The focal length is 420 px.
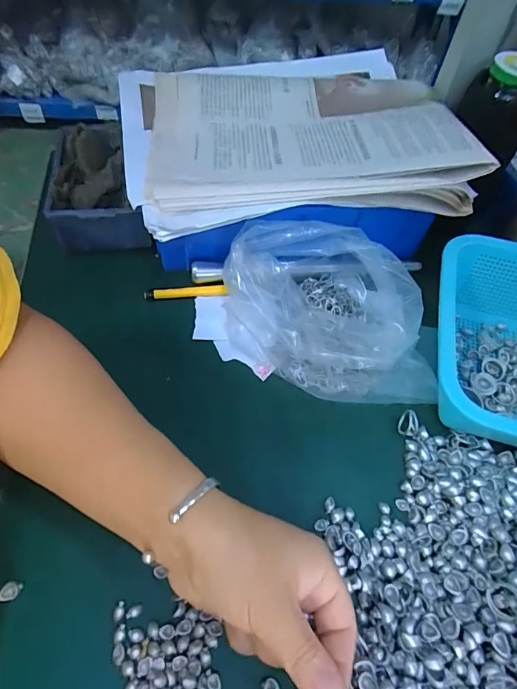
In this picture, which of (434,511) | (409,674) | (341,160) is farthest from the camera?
(341,160)

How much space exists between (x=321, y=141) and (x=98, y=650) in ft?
1.39

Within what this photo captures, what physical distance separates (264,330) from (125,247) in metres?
0.18

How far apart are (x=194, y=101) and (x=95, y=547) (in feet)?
1.31

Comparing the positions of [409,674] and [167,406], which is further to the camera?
[167,406]

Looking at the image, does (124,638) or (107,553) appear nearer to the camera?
(124,638)

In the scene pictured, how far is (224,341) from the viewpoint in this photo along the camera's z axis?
38.4cm

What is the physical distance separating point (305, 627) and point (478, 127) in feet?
1.48

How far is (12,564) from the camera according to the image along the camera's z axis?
0.897ft

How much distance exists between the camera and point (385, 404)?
1.197 feet

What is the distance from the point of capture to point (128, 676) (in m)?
0.25

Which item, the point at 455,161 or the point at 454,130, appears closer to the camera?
the point at 455,161

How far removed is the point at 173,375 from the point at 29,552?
0.16m

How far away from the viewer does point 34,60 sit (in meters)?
2.11

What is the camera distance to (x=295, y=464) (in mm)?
324

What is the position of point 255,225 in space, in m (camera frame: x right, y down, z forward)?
(-0.003, -0.100, 0.353)

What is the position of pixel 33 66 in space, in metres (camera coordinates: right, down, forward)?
(-1.152, -1.425, 2.147)

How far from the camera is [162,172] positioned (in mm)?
351

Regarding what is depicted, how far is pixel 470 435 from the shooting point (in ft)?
1.14

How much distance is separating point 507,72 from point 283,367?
12.43 inches

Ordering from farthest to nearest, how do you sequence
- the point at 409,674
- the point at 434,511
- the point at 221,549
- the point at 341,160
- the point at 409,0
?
the point at 409,0 > the point at 341,160 > the point at 434,511 > the point at 409,674 > the point at 221,549

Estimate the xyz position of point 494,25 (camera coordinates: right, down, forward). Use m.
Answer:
(0.209, -0.283, 0.372)

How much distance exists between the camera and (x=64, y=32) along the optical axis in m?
1.96
